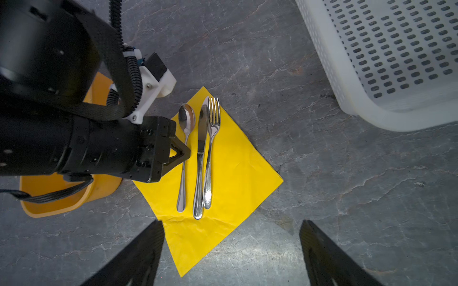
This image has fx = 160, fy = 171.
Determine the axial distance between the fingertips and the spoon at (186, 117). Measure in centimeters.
The spoon at (186, 117) is 19.4 centimeters ahead.
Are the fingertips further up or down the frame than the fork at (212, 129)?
The fingertips are further down in the frame.
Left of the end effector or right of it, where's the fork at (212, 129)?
Easy: left.
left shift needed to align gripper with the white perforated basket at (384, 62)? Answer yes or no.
no
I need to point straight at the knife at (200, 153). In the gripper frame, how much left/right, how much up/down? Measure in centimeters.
To line the gripper up with the knife at (200, 153) in its own frame, it should move 4.7 centimeters to the left and 5.4 centimeters down.
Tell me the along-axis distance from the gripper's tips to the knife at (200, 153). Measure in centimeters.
16.6 centimeters ahead.
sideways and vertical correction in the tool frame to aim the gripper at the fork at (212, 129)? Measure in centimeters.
The alignment correction needed for the fork at (212, 129) in the tool frame is 2.7 centimeters to the left and 2.2 centimeters down.
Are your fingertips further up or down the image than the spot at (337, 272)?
In the image, the fingertips appear further up.
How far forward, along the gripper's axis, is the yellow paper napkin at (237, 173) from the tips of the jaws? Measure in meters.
Roughly 0.135 meters.
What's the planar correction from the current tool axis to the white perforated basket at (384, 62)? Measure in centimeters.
You'd move 21.1 centimeters to the right and 7.4 centimeters up.
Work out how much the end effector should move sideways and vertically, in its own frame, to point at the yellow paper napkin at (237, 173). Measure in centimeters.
To line the gripper up with the yellow paper napkin at (237, 173) in its own frame, it should move 1.3 centimeters to the right and 6.9 centimeters down.
